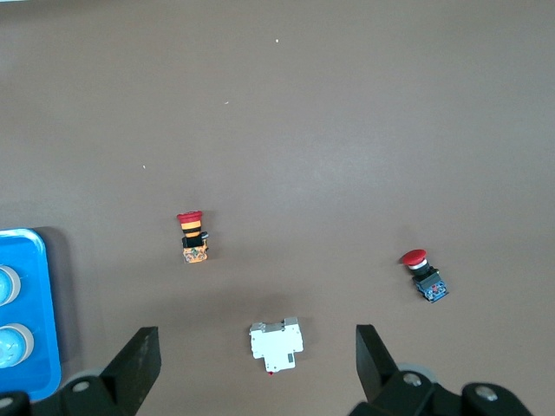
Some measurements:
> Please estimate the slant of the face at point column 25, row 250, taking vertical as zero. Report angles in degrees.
around 88°
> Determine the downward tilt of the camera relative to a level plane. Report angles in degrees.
around 89°
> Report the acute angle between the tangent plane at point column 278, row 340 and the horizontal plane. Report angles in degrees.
around 1°
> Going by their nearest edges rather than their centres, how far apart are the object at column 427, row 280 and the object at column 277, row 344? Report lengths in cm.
around 19 cm
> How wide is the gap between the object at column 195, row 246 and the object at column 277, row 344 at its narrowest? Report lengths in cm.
around 13 cm
